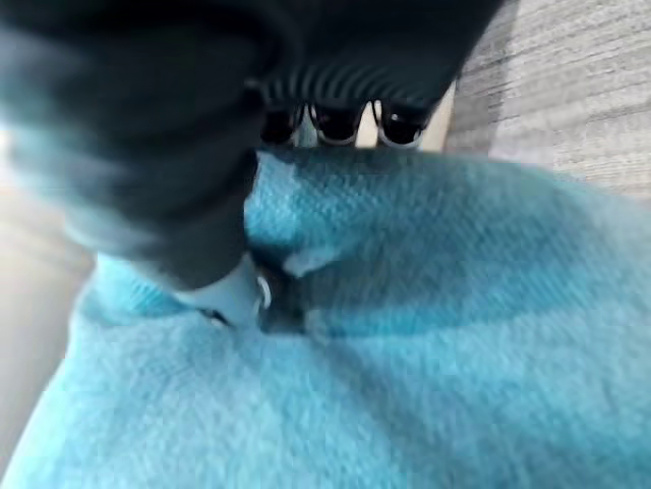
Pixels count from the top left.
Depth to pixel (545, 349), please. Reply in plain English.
It's about 91mm away.
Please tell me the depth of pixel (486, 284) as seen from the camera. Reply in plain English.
The depth is 99mm.
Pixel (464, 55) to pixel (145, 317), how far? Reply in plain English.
It's about 118mm.
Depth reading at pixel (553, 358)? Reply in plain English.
90mm.
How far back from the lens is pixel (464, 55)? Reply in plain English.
I'd estimate 67mm.
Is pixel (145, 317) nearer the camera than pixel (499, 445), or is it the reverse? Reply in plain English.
Looks like pixel (499, 445).
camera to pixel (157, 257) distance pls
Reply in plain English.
Somewhere near 80mm.
